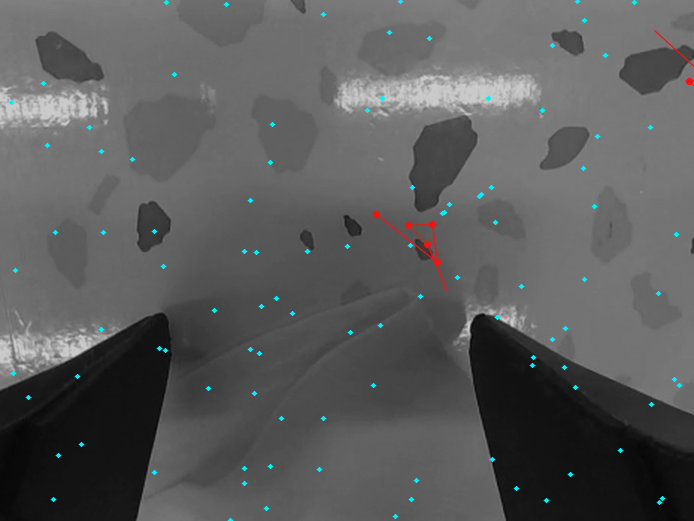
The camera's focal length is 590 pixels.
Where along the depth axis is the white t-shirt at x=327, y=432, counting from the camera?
16.3cm

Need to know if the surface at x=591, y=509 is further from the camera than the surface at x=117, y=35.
no

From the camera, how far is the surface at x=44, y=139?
13.5cm

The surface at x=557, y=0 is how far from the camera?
14.2cm

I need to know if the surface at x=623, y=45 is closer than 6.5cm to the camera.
no

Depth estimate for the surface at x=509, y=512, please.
12.1cm

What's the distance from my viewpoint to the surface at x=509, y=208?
15.3cm

